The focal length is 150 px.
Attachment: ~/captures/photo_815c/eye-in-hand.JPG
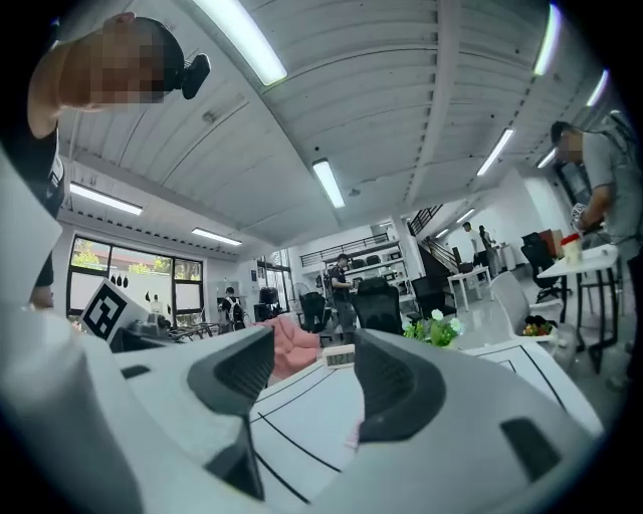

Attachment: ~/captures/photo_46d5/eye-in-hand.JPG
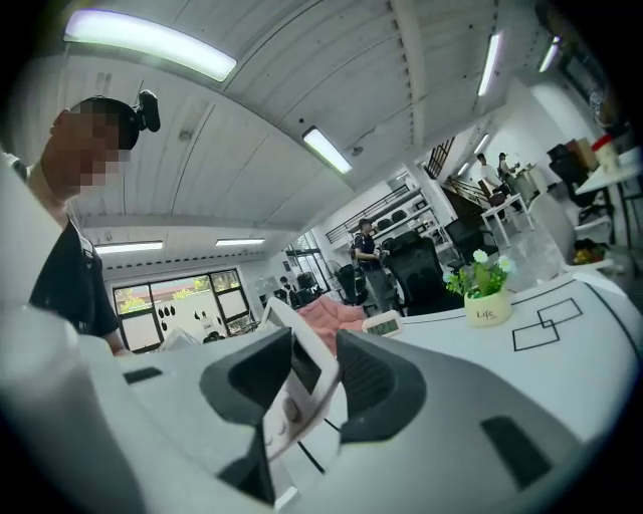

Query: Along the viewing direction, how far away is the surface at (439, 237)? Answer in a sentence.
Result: I'd say 3.40 m.
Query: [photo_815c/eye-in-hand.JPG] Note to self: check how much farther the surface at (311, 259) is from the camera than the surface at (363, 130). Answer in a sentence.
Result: The surface at (311, 259) sits 2.70 m further back.
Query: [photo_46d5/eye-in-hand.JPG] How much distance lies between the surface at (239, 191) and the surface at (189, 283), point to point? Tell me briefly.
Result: roughly 3.00 m
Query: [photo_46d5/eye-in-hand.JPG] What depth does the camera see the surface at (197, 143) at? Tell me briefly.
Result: Somewhere near 1.17 m.
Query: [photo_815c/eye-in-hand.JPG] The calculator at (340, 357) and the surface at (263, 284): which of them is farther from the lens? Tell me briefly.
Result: the surface at (263, 284)
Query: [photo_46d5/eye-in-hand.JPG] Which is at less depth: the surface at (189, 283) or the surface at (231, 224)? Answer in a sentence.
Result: The surface at (231, 224) sits closer.
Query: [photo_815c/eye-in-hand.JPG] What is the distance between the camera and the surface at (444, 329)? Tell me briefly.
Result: About 0.31 m.
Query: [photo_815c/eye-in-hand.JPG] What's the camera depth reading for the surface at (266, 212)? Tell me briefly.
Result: Somewhere near 2.98 m.
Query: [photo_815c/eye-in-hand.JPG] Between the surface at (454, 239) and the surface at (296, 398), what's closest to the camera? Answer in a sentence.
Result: It looks like the surface at (296, 398) is nearer.
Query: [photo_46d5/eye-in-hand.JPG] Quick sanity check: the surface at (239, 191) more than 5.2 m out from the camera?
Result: nope
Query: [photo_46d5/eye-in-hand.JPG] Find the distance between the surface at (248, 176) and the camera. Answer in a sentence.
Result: It's roughly 2.02 m from the lens.
